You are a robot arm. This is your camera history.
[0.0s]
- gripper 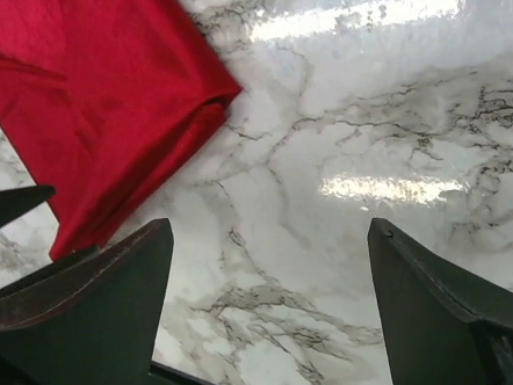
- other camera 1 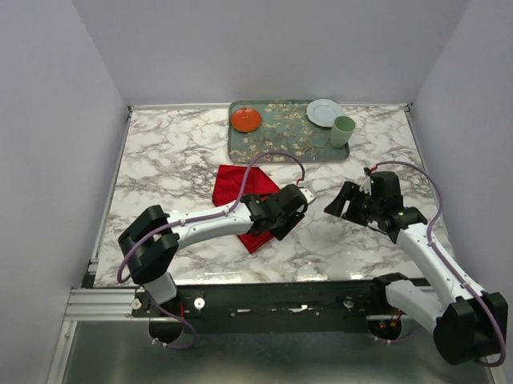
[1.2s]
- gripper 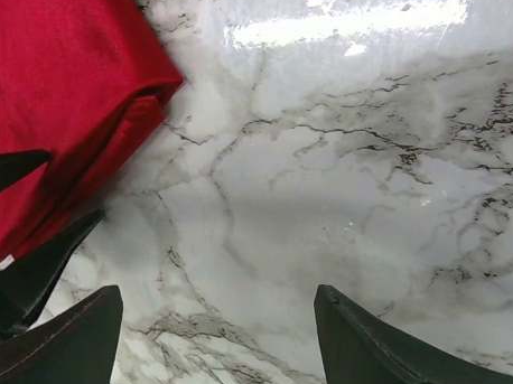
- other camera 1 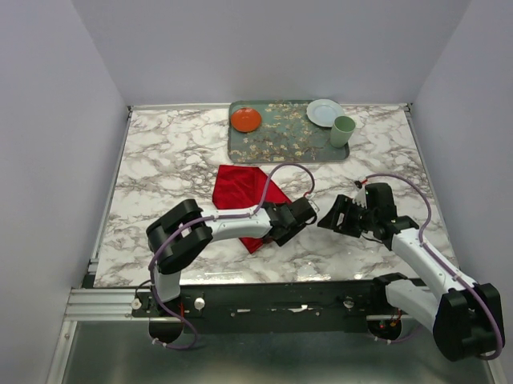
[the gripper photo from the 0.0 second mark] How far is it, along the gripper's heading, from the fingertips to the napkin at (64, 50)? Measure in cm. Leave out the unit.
20.7
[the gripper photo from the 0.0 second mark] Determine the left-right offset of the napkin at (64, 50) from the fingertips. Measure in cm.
left: 15.9
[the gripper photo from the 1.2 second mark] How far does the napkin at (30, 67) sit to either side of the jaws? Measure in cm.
left: 11.8
